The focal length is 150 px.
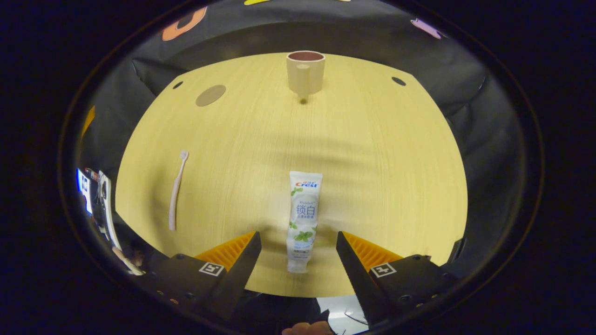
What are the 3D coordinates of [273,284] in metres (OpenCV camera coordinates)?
(-0.030, 0.157, 0.160)

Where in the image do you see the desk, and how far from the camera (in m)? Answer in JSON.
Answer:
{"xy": [382, 153], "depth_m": 0.206}

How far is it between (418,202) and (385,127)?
0.153m

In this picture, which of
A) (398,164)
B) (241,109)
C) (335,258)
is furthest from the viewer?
(241,109)

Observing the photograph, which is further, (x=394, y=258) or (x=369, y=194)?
(x=369, y=194)

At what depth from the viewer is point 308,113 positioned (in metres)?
0.239

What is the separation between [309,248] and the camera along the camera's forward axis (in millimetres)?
164

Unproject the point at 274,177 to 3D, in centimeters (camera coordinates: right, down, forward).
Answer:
(-2.8, -0.8, 20.5)

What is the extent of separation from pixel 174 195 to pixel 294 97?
301 millimetres

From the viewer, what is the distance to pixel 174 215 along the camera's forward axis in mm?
192

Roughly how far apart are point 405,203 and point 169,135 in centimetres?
49.8

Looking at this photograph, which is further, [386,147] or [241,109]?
[241,109]

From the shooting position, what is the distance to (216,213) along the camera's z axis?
0.636 feet

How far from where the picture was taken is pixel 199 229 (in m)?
0.187

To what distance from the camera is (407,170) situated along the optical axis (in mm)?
194

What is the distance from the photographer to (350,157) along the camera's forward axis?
207 mm

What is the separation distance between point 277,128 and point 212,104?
0.652 ft

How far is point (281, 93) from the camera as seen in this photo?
0.870 ft
